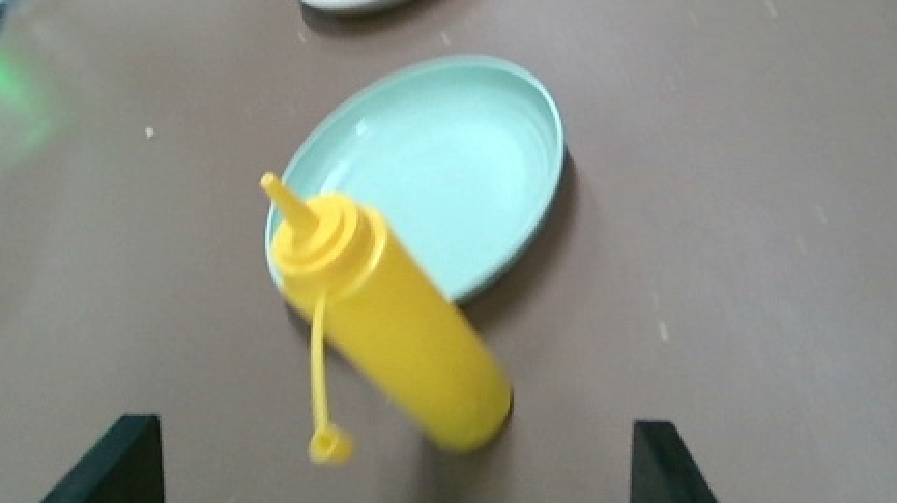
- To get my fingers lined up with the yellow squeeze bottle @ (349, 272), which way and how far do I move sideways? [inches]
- Left by 1.1 inches
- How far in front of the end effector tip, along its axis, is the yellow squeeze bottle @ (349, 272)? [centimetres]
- 12.9 centimetres
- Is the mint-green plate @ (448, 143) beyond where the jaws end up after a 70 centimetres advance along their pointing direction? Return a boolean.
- False
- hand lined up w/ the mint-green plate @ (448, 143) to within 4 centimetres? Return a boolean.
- True
